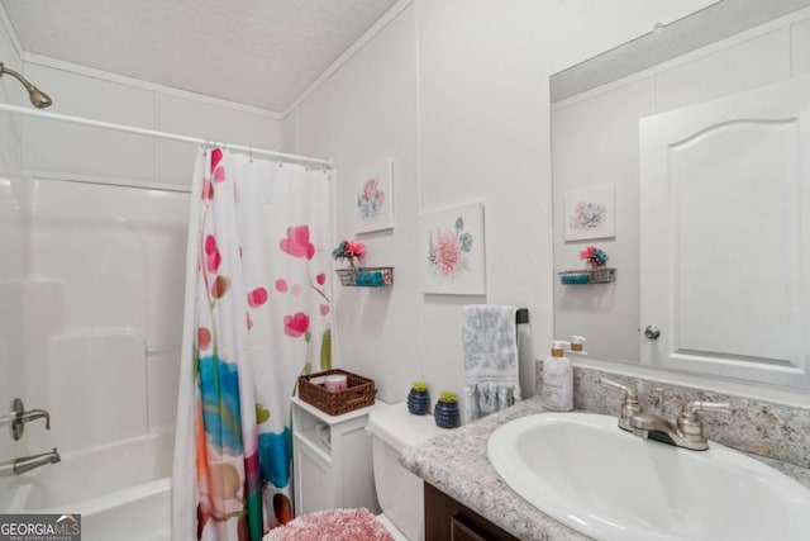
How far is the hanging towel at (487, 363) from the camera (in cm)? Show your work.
Edges: (489, 303), (491, 414)
Actual size ≈ 34.1 cm
Apparent size = √((491 − 489)² + (414 − 303)²) = 111 px
Focal length ≈ 360 px
Distance = focal length × actual size / apparent size = 360 × 34.1 / 111 = 110.6 cm
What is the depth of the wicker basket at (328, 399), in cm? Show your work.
Edges: (299, 398), (375, 383)
Actual size ≈ 33.3 cm
Apparent size = √((375 − 299)² + (398 − 383)²) = 77 px
Distance = focal length × actual size / apparent size = 360 × 33.3 / 77 = 155.7 cm
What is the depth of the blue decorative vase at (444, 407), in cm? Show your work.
Edges: (446, 391), (446, 429)
Actual size ≈ 13.3 cm
Apparent size = 429 − 391 = 38 px
Distance = focal length × actual size / apparent size = 360 × 13.3 / 38 = 126.0 cm
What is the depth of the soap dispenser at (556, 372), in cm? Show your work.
Edges: (558, 341), (558, 411)
Actual size ≈ 18.5 cm
Apparent size = 411 − 341 = 70 px
Distance = focal length × actual size / apparent size = 360 × 18.5 / 70 = 95.1 cm
